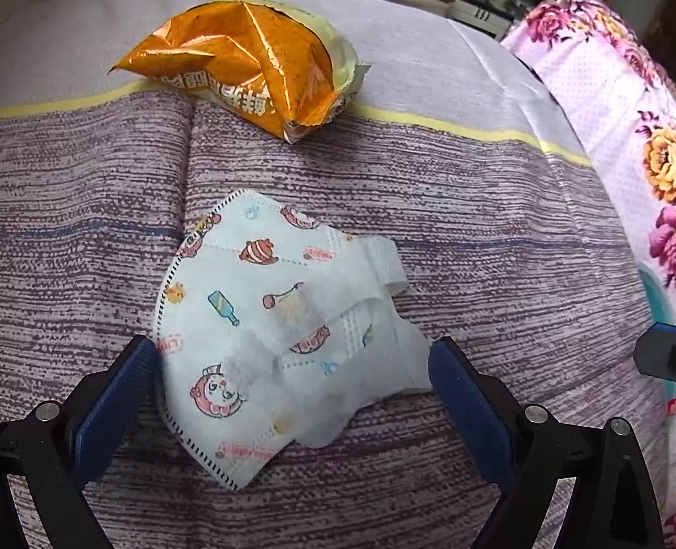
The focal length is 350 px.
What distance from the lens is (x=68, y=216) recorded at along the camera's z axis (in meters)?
0.114

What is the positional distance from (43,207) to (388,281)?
0.514 ft

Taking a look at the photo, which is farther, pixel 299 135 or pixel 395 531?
pixel 299 135

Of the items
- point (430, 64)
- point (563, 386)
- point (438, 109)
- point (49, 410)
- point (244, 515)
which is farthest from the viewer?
point (430, 64)

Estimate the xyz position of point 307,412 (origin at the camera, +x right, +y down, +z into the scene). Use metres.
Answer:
(-0.009, 0.048, 0.114)

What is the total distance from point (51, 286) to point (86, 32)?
21.1 centimetres

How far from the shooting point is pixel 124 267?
11.2 centimetres

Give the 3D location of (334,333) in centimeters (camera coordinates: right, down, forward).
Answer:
(-0.1, 2.1, 12.4)

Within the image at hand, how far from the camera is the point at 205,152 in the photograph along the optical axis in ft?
0.484

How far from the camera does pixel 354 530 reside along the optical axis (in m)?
0.103

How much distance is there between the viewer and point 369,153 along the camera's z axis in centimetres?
17.6

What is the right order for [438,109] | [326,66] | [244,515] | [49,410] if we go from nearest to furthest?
[49,410] → [244,515] → [326,66] → [438,109]

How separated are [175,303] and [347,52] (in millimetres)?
140

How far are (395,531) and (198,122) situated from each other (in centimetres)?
20.4

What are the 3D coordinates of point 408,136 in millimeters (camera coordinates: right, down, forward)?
(43, -80, 191)

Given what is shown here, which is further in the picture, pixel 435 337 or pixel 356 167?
pixel 356 167

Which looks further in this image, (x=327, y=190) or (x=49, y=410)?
(x=327, y=190)

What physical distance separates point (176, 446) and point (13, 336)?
0.259 ft

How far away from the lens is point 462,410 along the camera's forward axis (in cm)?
9.2

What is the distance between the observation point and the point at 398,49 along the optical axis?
235 millimetres

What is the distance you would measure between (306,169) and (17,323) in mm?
146

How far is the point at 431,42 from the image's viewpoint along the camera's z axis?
0.854ft

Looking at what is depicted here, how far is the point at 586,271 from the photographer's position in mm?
195
